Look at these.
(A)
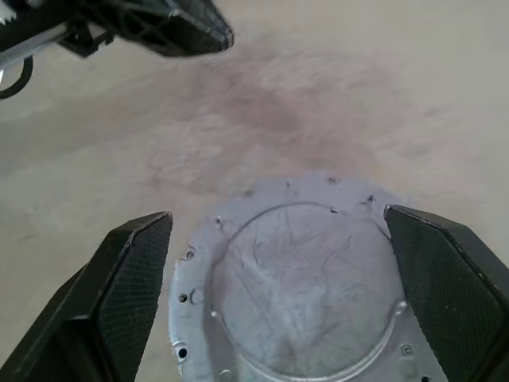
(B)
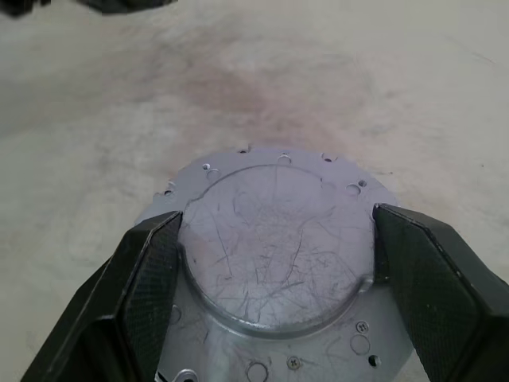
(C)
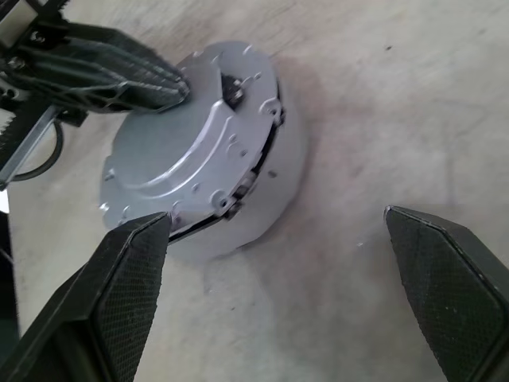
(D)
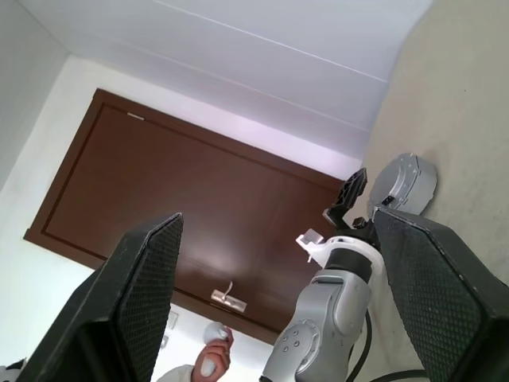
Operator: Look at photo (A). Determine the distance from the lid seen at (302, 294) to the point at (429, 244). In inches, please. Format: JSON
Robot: {"value_in": 1.5}
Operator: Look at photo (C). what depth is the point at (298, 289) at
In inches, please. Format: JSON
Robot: {"value_in": 4.6}
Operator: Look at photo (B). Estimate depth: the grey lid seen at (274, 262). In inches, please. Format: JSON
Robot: {"value_in": 3.6}
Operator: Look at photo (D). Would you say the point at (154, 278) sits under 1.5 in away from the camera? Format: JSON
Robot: {"value": false}
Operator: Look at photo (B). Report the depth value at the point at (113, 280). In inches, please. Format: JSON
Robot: {"value_in": 2.5}
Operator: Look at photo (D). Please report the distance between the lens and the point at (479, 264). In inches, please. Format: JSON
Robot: {"value_in": 2.6}
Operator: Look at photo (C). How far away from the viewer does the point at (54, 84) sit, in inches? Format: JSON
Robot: {"value_in": 4.6}
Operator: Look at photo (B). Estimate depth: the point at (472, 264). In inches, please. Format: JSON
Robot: {"value_in": 2.5}
